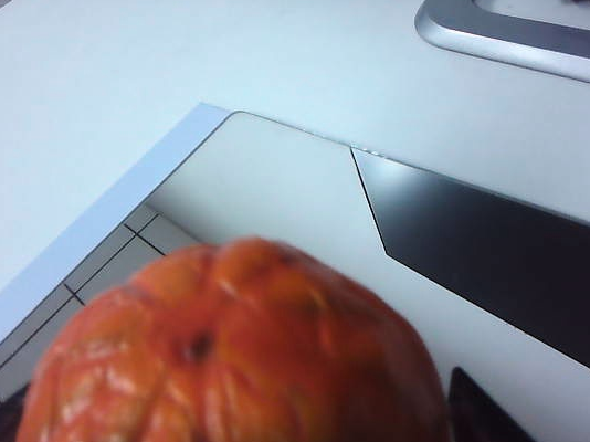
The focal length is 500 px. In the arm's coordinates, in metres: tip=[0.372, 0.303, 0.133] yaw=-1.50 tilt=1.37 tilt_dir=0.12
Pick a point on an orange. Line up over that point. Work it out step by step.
Orange: pixel (230, 361)
Where the gripper would land: (255, 378)
Offset right in the picture ≈ 0.008 m, ignoring height (the point only appears left of the landing spot because of the viewpoint)
Offset up in the picture ≈ -0.013 m, ignoring height (the point only appears above the landing spot because of the viewpoint)
Picture right, in the arm's axes = (cos(yaw), sin(yaw)) = (cos(-1.50), sin(-1.50)) = (0.071, -0.997)
Picture up, in the arm's axes = (-sin(yaw), cos(yaw)) = (0.997, 0.071)
Move = offset right · picture right + offset up · picture up = 0.008 · (0.071, -0.997) + (-0.013) · (0.997, 0.071) = (-0.012, -0.009) m
Target = tip + move = (0.372, 0.303) + (-0.012, -0.009) = (0.360, 0.294) m
Distance to move = √((-0.012)² + (-0.009)²) = 0.015 m
Lined up to begin with (within 0.02 m)? 0.015 < 0.02, so yes
